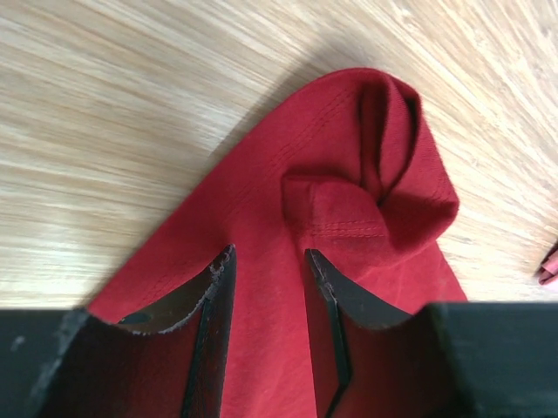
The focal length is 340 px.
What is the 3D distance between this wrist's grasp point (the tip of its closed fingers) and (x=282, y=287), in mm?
33

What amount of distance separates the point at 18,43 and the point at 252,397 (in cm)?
19.5

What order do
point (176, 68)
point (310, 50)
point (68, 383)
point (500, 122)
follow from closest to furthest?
point (68, 383), point (176, 68), point (310, 50), point (500, 122)

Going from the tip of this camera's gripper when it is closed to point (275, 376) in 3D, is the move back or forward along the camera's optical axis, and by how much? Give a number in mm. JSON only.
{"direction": "forward", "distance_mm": 56}

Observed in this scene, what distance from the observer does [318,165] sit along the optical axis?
0.504 ft

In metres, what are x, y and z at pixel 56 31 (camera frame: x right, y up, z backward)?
(-0.060, 0.048, -0.091)

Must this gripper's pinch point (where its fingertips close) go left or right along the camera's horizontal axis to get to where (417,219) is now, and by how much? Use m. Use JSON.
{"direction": "right", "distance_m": 0.069}

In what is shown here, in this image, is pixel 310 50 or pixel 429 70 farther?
pixel 429 70

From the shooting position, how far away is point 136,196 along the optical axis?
123 mm

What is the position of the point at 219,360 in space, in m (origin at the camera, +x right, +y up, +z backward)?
(-0.017, -0.042, -0.096)

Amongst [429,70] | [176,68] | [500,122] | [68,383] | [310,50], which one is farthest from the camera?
[500,122]

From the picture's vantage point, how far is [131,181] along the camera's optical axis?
119 millimetres

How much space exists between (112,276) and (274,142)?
8.3 centimetres

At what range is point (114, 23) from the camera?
9.6 cm

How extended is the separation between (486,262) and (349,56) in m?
0.279

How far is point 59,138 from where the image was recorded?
4.02 inches

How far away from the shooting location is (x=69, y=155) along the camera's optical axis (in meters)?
0.106

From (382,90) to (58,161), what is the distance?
124 millimetres

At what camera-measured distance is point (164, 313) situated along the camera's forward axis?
0.252ft

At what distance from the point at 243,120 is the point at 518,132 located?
22.0 cm

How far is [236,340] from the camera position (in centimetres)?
17.6

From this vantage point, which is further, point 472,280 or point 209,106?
point 472,280

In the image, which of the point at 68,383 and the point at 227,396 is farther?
the point at 227,396

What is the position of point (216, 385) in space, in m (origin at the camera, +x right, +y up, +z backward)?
(-0.017, -0.047, -0.091)

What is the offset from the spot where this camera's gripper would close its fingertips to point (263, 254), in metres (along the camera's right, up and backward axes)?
(-0.004, -0.002, -0.011)

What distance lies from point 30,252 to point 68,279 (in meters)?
0.017

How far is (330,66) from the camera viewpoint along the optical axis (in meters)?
0.140
